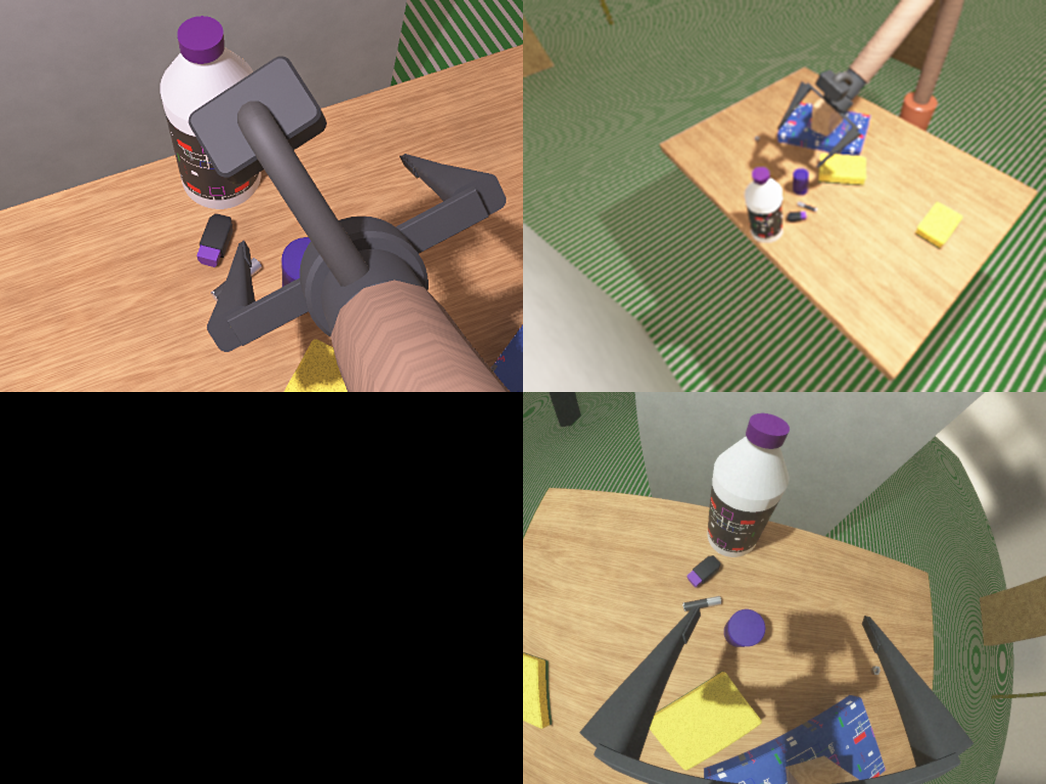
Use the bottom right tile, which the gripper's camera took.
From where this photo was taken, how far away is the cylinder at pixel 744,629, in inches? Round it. 8 inches.
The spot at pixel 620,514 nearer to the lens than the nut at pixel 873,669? Yes.
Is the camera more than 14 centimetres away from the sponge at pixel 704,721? Yes.
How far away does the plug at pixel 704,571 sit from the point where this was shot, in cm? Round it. 24 centimetres.
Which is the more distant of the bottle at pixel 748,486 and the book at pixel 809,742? The book.
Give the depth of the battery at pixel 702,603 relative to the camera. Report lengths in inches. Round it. 9 inches.
